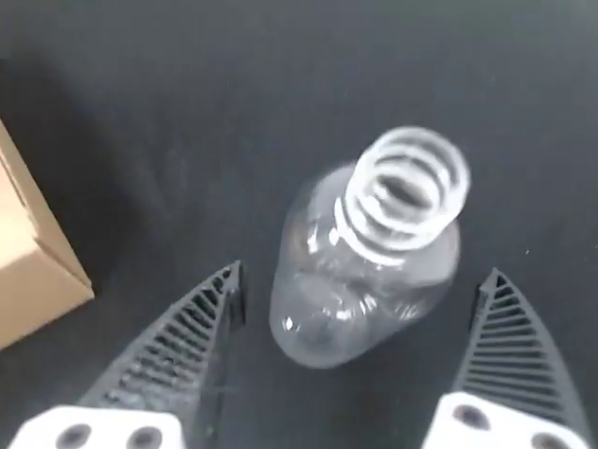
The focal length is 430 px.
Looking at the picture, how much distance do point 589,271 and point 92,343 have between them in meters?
0.211

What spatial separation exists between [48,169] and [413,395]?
181mm

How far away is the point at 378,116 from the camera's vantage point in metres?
0.215

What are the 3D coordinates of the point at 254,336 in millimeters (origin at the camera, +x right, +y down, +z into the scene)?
(-18, 45, 172)

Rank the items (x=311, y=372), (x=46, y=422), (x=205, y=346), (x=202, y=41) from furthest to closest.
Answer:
(x=202, y=41) > (x=311, y=372) > (x=205, y=346) > (x=46, y=422)

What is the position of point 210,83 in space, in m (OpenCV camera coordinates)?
(-0.044, -0.070, 0.215)

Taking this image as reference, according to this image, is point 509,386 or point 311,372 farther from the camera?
point 311,372

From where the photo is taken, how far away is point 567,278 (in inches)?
7.51

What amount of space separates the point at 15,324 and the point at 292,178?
0.402 feet

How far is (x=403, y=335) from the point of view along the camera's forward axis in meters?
0.177

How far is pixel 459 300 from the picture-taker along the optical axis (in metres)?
0.184

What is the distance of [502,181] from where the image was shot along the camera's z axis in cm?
20.6

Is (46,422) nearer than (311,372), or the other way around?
(46,422)

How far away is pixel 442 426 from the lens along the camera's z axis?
74 mm

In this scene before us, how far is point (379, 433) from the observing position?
6.39 inches

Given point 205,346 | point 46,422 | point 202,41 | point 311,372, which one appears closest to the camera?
point 46,422

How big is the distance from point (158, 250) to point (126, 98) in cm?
8.1

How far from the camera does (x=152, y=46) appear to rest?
221mm

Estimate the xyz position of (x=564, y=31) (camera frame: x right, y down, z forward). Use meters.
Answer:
(0.152, -0.110, 0.248)

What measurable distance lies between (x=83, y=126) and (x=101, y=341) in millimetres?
100

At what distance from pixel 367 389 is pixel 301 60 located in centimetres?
16.2

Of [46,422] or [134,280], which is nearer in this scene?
[46,422]

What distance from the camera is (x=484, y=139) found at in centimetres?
21.5
